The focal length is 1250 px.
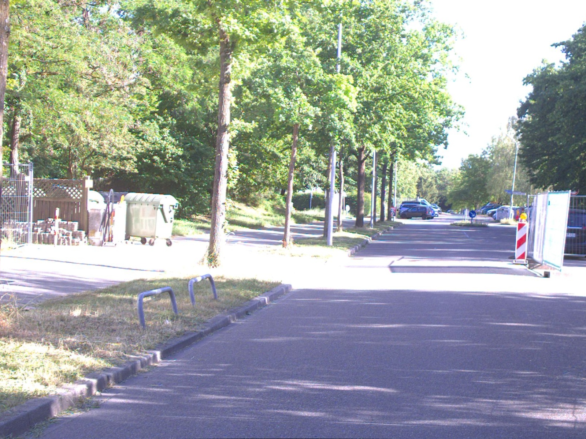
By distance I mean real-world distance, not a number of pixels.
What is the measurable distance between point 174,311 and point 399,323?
3.01m

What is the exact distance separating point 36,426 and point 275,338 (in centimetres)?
631

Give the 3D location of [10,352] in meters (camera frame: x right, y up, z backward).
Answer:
(-2.48, -1.16, -10.97)

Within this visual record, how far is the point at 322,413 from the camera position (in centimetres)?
932

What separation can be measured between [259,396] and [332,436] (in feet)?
5.53

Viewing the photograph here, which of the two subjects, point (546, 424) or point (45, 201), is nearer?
point (546, 424)

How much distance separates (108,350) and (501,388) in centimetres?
361

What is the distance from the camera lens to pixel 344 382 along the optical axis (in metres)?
10.9

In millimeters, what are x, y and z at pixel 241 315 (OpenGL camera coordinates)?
(-682, -1259, -16483)

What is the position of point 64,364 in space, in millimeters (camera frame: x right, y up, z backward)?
(-1949, -1225, -10681)

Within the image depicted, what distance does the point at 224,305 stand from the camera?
17.4 m

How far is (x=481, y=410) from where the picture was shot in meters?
9.51

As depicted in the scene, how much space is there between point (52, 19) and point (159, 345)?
25.3 m

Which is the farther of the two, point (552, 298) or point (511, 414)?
point (552, 298)

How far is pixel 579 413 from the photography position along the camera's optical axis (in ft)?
31.2

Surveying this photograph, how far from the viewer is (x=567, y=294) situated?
22.6 meters

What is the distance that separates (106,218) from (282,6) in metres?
8.41

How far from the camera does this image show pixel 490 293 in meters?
22.4

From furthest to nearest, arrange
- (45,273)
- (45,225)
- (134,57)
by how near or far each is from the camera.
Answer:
1. (134,57)
2. (45,225)
3. (45,273)

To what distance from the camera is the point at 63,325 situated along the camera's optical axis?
13417mm

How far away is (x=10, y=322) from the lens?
40.0 feet

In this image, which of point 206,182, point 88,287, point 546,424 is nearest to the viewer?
point 546,424

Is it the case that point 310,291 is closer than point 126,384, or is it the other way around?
point 126,384
